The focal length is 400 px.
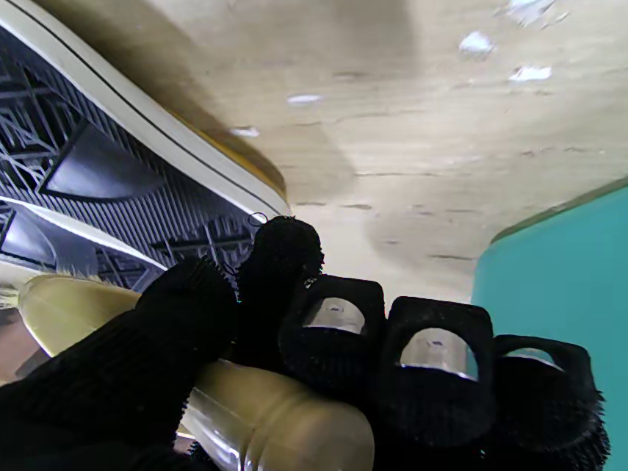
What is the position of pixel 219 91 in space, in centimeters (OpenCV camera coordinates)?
(-4.3, -6.6, 18.9)

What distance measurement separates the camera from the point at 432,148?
0.189 meters

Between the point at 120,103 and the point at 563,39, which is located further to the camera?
the point at 120,103

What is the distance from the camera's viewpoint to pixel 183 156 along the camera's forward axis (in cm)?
17.7

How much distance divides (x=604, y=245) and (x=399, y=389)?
0.158 metres

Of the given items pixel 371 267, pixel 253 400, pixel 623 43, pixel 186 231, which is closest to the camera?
pixel 253 400

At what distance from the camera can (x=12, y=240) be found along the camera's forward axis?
0.872 feet

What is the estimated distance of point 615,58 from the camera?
5.11 inches

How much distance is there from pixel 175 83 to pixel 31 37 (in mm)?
60

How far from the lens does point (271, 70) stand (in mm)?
169

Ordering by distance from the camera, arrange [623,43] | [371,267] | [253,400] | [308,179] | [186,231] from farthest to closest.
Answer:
[371,267] > [308,179] > [186,231] > [623,43] > [253,400]

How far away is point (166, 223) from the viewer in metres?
0.189

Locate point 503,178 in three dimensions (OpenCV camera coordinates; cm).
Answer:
(9.3, -2.7, 19.6)

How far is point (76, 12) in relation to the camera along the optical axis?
16.6 cm

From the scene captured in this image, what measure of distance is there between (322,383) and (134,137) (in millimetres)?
130

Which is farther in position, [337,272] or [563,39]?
[337,272]

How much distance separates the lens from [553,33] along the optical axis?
0.128 metres

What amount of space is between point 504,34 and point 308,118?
0.088 meters

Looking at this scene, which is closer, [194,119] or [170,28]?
[170,28]

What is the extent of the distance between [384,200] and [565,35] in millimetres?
125

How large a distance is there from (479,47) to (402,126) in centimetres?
4.8

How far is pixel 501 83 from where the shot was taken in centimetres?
14.9

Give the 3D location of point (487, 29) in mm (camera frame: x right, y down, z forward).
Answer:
(56, -66, 132)
